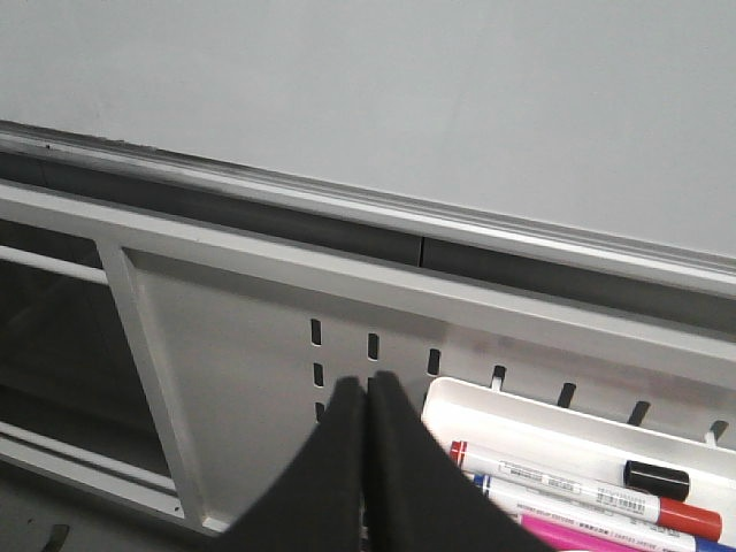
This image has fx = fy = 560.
> Kindly provide the distance between the black cap @ <657, 477> and the tray @ <506, 405>.
9.1 cm
> From the camera, how far is point <549, 505>?
31.4 cm
> Pick the farther one: point <309, 349> or the black cap @ <657, 477>.
Point <309, 349>
> Is the tray @ <506, 405> less than 16 cm away from where the picture was taken?
No
> Report the depth value at point <458, 50>.
23.3 cm
